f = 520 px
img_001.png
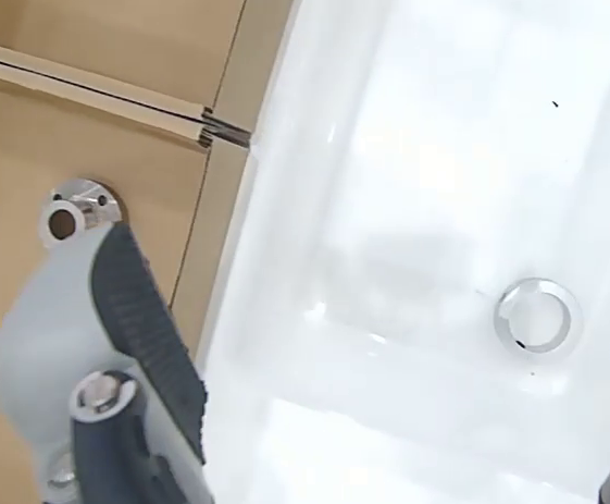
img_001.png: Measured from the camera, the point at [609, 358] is 286mm away.
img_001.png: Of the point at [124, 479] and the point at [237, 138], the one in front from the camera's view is the point at [124, 479].
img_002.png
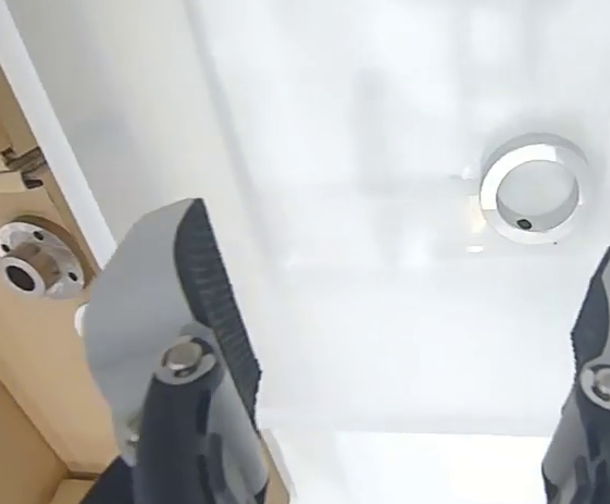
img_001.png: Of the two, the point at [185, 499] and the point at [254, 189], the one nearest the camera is the point at [185, 499].
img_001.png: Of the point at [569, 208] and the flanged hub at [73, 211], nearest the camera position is the point at [569, 208].
